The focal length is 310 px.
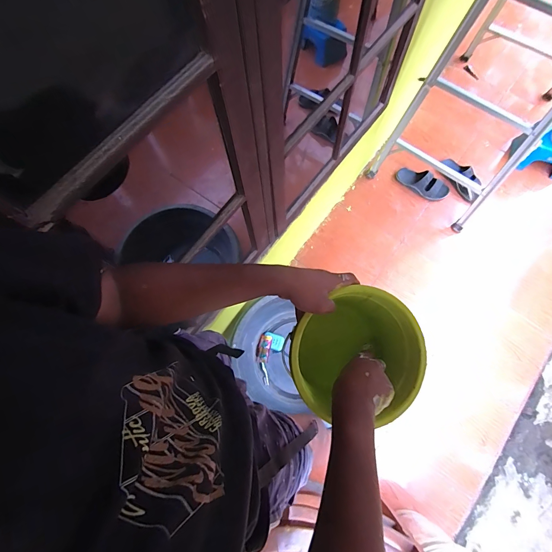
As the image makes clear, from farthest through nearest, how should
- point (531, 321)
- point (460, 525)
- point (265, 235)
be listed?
1. point (531, 321)
2. point (460, 525)
3. point (265, 235)

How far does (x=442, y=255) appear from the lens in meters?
1.686

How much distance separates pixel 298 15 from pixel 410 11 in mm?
709

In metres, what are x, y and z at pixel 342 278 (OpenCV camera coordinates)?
(0.107, 0.004, 0.503)

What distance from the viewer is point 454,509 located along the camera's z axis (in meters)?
1.317

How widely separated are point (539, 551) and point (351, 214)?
1680 mm

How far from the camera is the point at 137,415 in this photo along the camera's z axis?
0.772 feet

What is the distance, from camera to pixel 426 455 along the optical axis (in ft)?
4.712

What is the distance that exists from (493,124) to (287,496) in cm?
228.9

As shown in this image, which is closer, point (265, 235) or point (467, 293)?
point (265, 235)

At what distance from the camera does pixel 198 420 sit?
331 millimetres

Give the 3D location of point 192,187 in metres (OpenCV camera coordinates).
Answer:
(-0.514, -0.546, 1.920)

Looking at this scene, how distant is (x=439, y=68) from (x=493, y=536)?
6.368 ft

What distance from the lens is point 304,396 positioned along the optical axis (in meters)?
0.496

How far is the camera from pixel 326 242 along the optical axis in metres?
1.708

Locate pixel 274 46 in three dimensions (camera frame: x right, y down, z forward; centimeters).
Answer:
(-0.2, -36.9, 50.2)

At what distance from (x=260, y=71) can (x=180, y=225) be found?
3.648 ft

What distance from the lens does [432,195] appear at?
171.1cm

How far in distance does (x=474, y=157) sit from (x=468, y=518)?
1855mm

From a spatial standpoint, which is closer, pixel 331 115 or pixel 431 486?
pixel 431 486

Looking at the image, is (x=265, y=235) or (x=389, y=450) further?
(x=389, y=450)

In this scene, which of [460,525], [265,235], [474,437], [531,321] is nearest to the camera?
[265,235]

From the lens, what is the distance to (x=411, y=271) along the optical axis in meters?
1.626
